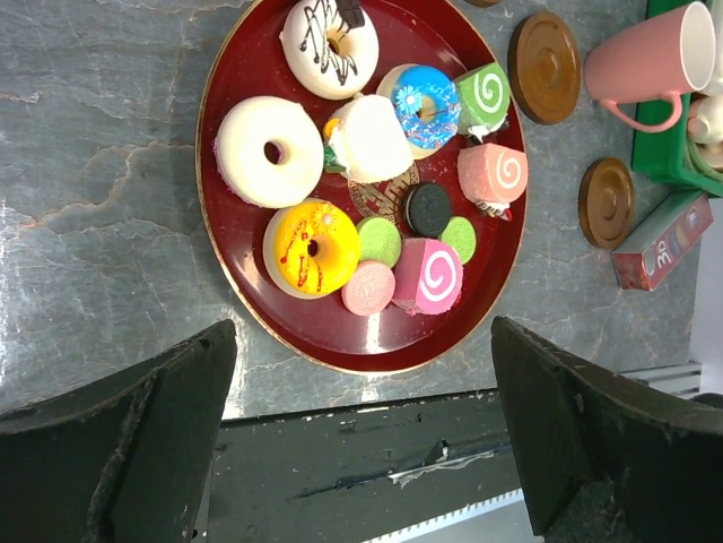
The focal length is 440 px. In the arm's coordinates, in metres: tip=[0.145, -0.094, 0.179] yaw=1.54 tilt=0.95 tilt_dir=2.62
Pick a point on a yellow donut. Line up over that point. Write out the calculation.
Yellow donut: at (310, 238)
Where the gripper would land: (231, 291)
Error right in the image ≈ 0.051 m
Error up in the image ≈ 0.033 m
Image right, in the arm's axes = (cos(yaw), sin(yaw)) = (cos(1.54), sin(1.54)) = (0.031, 1.000)
Image up, in the arm's axes = (-sin(yaw), cos(yaw)) = (-1.000, 0.031)
Move = error right · image right + error up · image up = 0.051 · (0.031, 1.000) + 0.033 · (-1.000, 0.031) = (-0.031, 0.052) m
Goal = tip + move = (0.145, -0.094) + (-0.031, 0.052) = (0.114, -0.042) m
Length of the move = √((-0.031)² + 0.052²) = 0.061 m
Lined up before moving (within 0.02 m)? 0.061 ≥ 0.02, so no
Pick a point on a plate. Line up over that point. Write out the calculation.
Plate: at (423, 33)
Where the gripper would land: (231, 291)
Error right in the image ≈ 0.169 m
Error up in the image ≈ 0.203 m
Image right, in the arm's axes = (cos(yaw), sin(yaw)) = (cos(1.54), sin(1.54)) = (0.031, 1.000)
Image up, in the arm's axes = (-sin(yaw), cos(yaw)) = (-1.000, 0.031)
Move = error right · image right + error up · image up = 0.169 · (0.031, 1.000) + 0.203 · (-1.000, 0.031) = (-0.198, 0.175) m
Goal = tip + move = (0.145, -0.094) + (-0.198, 0.175) = (-0.053, 0.081) m
Length of the move = √((-0.198)² + 0.175²) = 0.264 m
Lined up before moving (within 0.02 m)? 0.264 ≥ 0.02, so no
